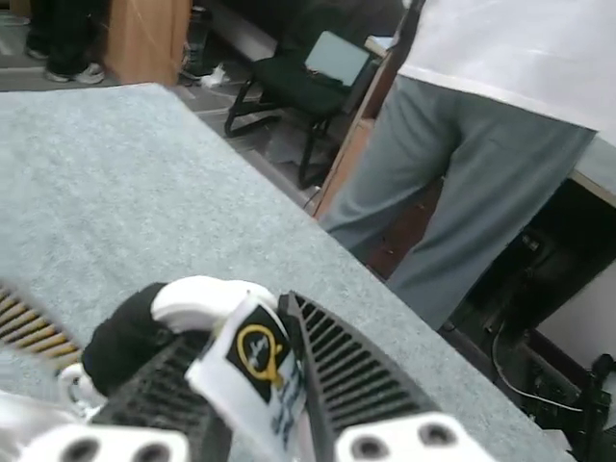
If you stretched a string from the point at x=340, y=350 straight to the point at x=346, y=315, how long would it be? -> 0.43 m
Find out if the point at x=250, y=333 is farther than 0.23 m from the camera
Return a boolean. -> False
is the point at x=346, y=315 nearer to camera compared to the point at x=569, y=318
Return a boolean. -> True
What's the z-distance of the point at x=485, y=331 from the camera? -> 1.62 m
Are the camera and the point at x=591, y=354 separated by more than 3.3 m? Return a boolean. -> False
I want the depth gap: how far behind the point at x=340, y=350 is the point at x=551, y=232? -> 1.36 m
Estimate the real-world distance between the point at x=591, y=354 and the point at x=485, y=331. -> 0.36 m
